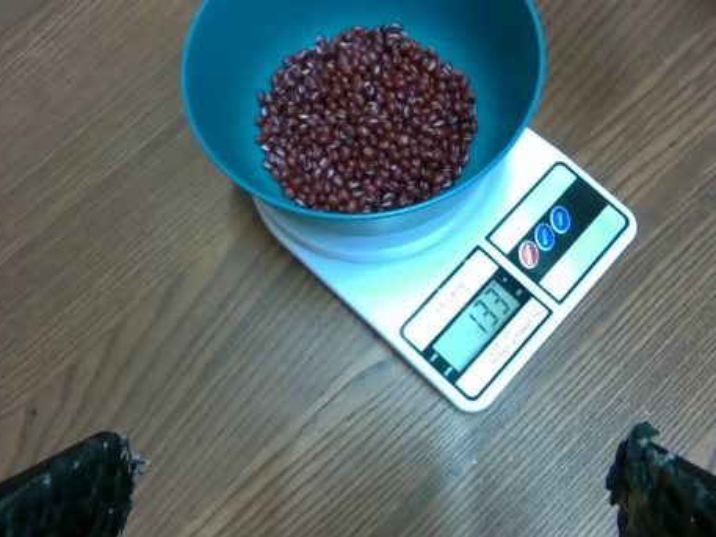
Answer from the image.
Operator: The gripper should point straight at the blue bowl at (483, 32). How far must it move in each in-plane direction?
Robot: Right by 55 mm, up by 74 mm.
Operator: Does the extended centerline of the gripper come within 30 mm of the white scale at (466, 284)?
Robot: No.
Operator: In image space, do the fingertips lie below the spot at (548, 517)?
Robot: No.
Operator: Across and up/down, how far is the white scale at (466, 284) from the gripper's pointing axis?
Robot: Right by 47 mm, down by 52 mm.
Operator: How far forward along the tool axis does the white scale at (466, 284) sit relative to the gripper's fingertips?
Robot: 182 mm.
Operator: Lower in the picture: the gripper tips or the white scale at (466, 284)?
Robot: The gripper tips.
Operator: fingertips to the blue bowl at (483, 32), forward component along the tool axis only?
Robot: 232 mm.
